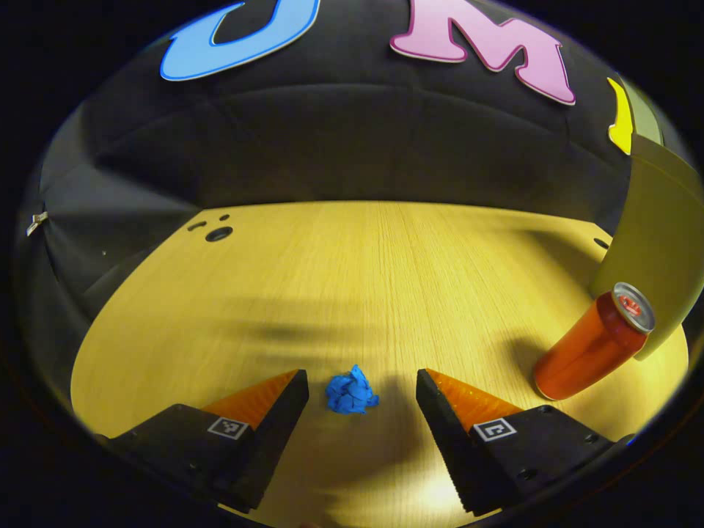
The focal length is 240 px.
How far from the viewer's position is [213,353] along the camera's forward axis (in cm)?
18.3

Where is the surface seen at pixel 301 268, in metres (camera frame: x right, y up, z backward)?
(-0.065, -0.007, -0.294)

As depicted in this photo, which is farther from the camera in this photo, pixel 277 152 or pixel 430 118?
pixel 277 152

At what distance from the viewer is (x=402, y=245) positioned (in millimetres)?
335

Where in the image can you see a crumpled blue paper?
[351,391]

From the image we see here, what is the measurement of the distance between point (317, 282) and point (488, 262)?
238 millimetres

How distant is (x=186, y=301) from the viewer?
24.1 cm

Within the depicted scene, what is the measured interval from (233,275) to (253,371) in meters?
0.159

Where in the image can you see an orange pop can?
[593, 342]

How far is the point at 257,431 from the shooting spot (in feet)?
0.226

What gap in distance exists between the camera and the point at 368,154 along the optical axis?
0.362 metres

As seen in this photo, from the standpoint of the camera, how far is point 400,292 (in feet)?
0.832

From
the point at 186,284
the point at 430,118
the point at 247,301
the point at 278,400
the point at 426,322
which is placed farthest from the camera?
the point at 430,118

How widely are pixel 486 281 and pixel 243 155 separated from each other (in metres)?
0.457

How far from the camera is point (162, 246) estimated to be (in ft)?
1.206

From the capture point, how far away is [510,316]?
213mm

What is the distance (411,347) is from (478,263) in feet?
0.600

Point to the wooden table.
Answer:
(367,278)

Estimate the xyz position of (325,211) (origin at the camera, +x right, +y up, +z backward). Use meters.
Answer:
(-0.051, 0.115, -0.442)

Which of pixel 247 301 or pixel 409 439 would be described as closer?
pixel 409 439
